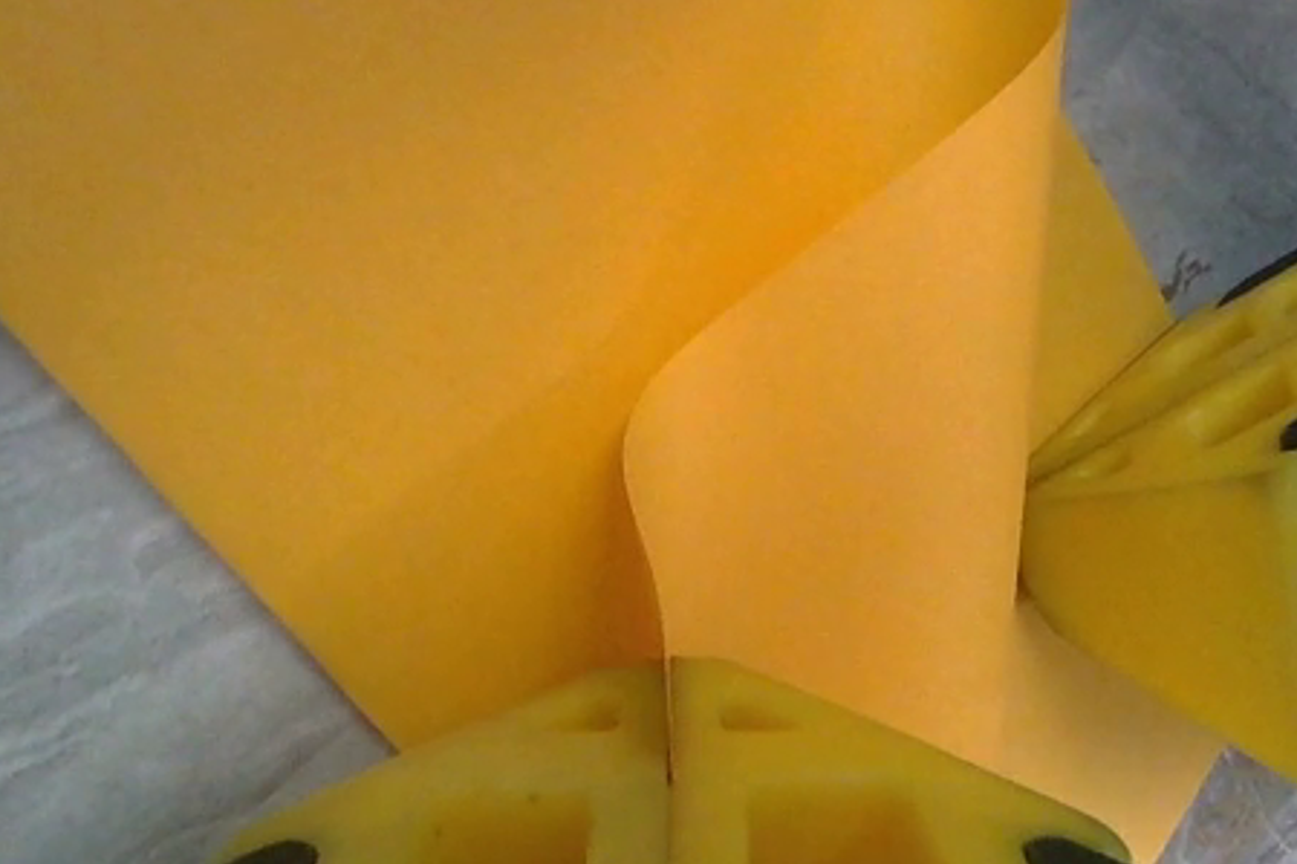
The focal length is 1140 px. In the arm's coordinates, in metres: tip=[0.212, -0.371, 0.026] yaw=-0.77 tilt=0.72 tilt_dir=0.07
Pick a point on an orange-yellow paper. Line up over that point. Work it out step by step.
Orange-yellow paper: at (391, 24)
Going straight down, the gripper lands at: (604, 695)
Error right in the picture ≈ -0.022 m
Error up in the picture ≈ 0.057 m
Picture right, in the arm's axes = (cos(yaw), sin(yaw)) = (cos(-0.77), sin(-0.77)) = (0.718, -0.696)
Picture up, in the arm's axes = (-sin(yaw), cos(yaw)) = (0.696, 0.718)
Move = error right × picture right + error up × picture up = -0.022 × (0.718, -0.696) + 0.057 × (0.696, 0.718) = (0.024, 0.056) m
New position = tip + move = (0.212, -0.371) + (0.024, 0.056) = (0.236, -0.315) m
Distance to move = √(0.024² + 0.056²) = 0.061 m
Lined up before the move (within 0.02 m)? 0.061 ≥ 0.02, so no
